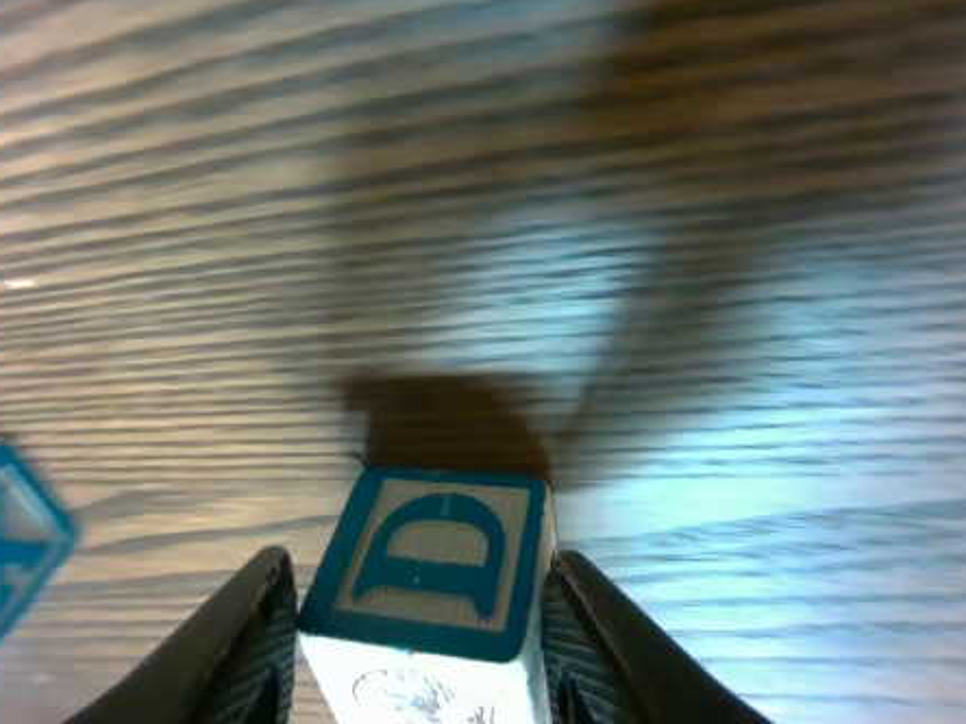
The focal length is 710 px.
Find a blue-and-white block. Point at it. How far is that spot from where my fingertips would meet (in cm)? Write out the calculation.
Where the fingertips would meet: at (414, 588), depth ≈ 9.5 cm
Blue-and-white block: at (418, 612), depth ≈ 8.8 cm
Ahead = object depth - fingertip depth = 8.8 - 9.5 = -0.7 cm
Right of the fingertips ≈ 0.1 cm
Down from the fingertips ≈ 0.1 cm
Straight-line distance = √(ahead² + right² + down²) = √((-0.7)² + 0.1² + 0.1²) = 0.7 cm
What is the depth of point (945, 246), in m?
0.070
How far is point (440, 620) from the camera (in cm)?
8.7
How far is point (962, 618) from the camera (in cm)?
10.0
